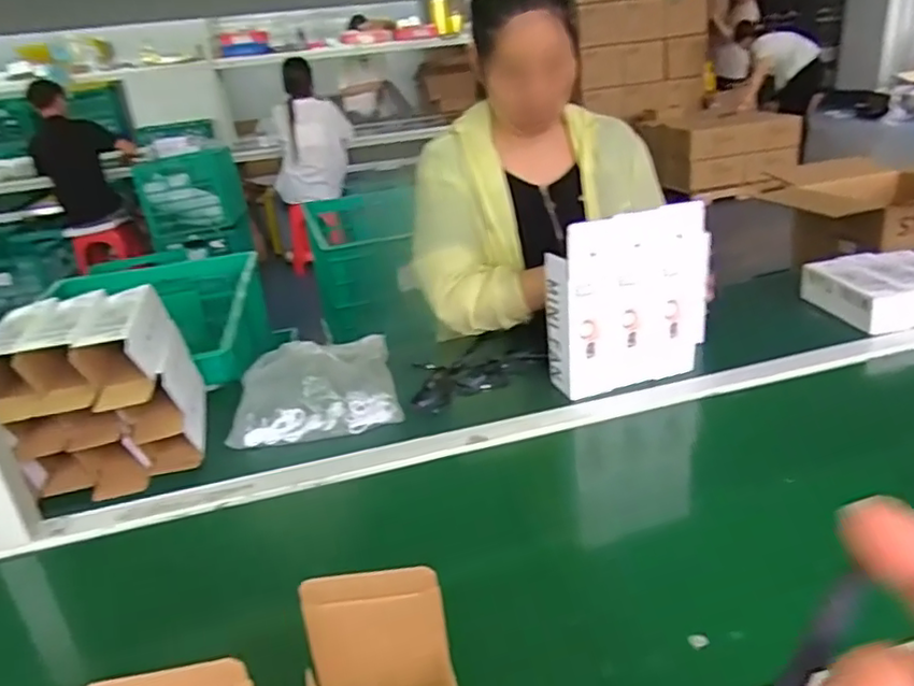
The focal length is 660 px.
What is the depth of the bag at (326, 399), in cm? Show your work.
Edge pixels: (226, 438), (403, 413)
Actual size ≈ 27.0 cm
Size in the image = √((403 - 226)² + (438 - 413)²) = 179 px
Distance from the camera = focal length × actual size / size in the image = 660 × 27.0 / 179 = 99.6 cm
